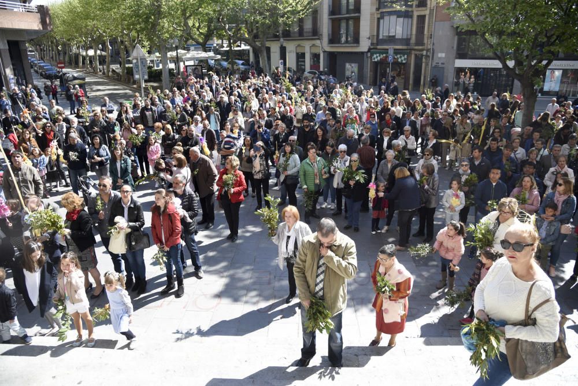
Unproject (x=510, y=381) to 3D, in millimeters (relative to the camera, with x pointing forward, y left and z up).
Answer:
(3793, -2032, -1731)

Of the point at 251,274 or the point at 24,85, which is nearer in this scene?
the point at 251,274

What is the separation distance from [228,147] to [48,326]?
15.9 ft

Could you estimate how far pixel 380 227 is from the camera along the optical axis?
872cm

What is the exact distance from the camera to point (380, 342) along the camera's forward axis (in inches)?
197

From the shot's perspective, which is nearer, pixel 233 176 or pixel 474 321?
pixel 474 321

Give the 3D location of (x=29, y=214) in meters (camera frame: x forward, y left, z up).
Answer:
(5.83, 3.66, -0.31)

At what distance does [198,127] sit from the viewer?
11555 millimetres

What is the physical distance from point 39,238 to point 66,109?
78.3 ft

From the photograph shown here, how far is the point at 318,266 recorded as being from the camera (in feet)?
13.0

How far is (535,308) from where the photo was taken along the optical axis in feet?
8.98

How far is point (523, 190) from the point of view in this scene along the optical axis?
697cm

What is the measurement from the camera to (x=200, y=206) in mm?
9734

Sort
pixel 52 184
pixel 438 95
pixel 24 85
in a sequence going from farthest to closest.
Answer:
pixel 24 85
pixel 438 95
pixel 52 184

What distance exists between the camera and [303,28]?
45406mm

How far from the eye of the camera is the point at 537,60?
12758 mm

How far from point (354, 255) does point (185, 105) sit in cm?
1246

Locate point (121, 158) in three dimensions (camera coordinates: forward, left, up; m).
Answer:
(9.47, 3.85, 0.78)

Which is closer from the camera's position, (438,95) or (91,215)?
(91,215)

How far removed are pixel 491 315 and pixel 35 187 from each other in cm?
900

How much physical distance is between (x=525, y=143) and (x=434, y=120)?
2.73 m

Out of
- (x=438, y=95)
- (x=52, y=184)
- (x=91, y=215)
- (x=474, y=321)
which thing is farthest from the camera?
(x=438, y=95)

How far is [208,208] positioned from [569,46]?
11.0 meters
